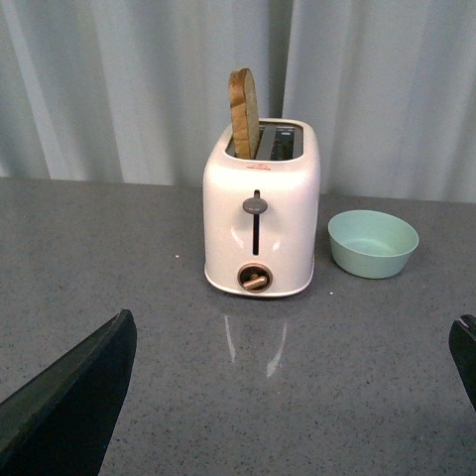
Now determine: the green bowl or the white toaster, which is farther from the camera? Answer in a sentence.
Of the two, the green bowl and the white toaster, the farther is the green bowl.
Do you know how wide the green bowl is? Measure in centimeters. Tell me briefly.
Edge to edge, the green bowl spans 11.5 cm.
How far apart are the white toaster @ (261, 213) and the green bowl @ (372, 242) in real space, point to point? Measure in centimeters. Answer in a sentence.
distance from the white toaster to the green bowl is roughly 26.6 cm
